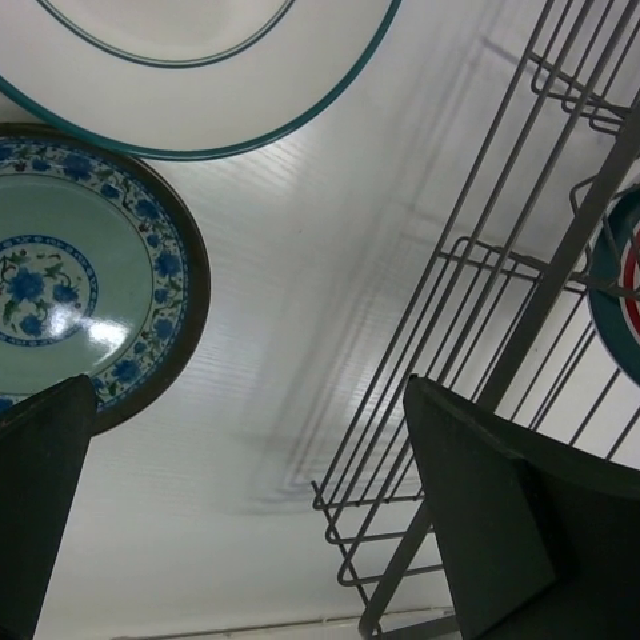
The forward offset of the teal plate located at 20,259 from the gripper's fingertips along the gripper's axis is 8 centimeters.
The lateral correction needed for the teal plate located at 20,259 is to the left.
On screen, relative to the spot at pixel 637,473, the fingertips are higher.
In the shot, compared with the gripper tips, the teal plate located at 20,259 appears higher.
